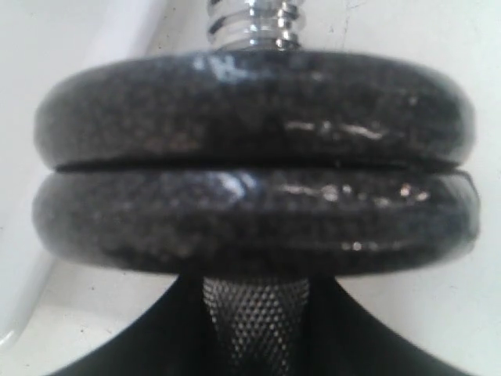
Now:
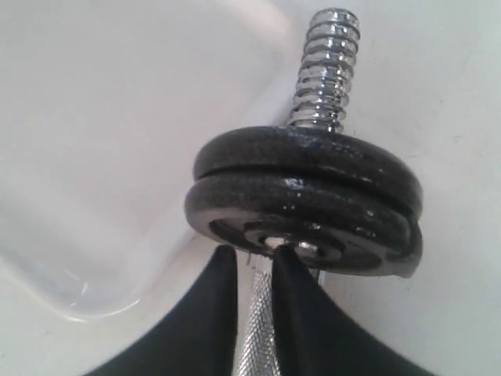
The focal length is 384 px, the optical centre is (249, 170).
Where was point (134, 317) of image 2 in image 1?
[47, 340]
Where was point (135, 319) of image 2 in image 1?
[49, 341]
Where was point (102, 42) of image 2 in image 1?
out of view
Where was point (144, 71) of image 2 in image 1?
out of view
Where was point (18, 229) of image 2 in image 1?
out of view
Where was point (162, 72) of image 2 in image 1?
out of view
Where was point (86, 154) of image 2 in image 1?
out of view
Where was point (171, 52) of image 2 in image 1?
out of view
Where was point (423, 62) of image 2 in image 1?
out of view
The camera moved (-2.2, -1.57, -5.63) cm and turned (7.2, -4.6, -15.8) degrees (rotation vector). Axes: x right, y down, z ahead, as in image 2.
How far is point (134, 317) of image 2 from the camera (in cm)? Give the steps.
Match in image 1: (47, 340)
Lens distortion: small
With the camera's turn undone = (47, 340) rotated by (-7.2, 4.6, 15.8) degrees = (30, 332)
Disparity in x = 30 - 134 = -104 px
Pixels from centre = 30 - 249 = -219 px
Depth = (focal length · move right - pixels from centre · move ahead) / disparity = (384 · (-2.2) - (-219) · (-5.63)) / (-104) = (-844.8 - 1232.97) / (-104) = -2077.77 / (-104) = 20.0 cm
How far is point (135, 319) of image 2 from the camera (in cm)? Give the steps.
Match in image 1: (49, 341)
Lens distortion: small
With the camera's turn undone = (49, 341) rotated by (-7.2, 4.6, 15.8) degrees = (31, 333)
Disparity in x = 31 - 135 = -104 px
Pixels from centre = 31 - 249 = -218 px
Depth = (focal length · move right - pixels from centre · move ahead) / disparity = (384 · (-2.2) - (-218) · (-5.63)) / (-104) = (-844.8 - 1227.34) / (-104) = -2072.14 / (-104) = 19.9 cm
